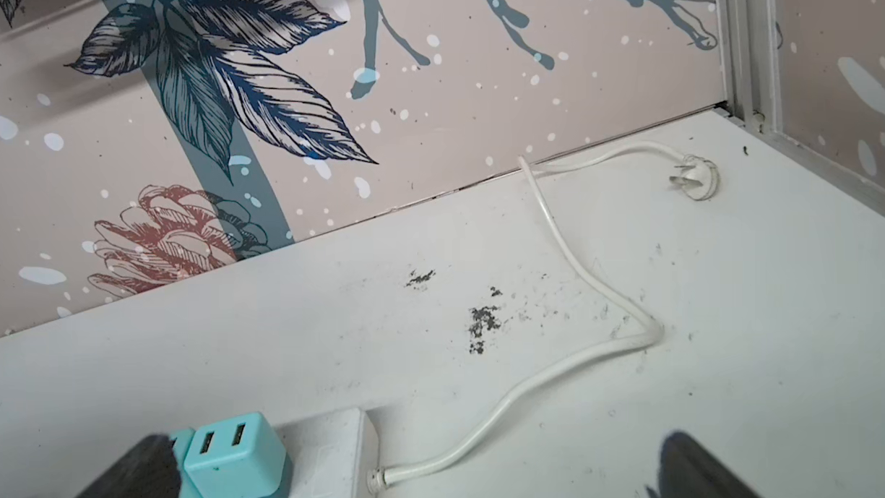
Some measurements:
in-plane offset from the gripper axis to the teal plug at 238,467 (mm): 88 to the left / 146 down
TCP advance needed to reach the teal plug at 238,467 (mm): 98
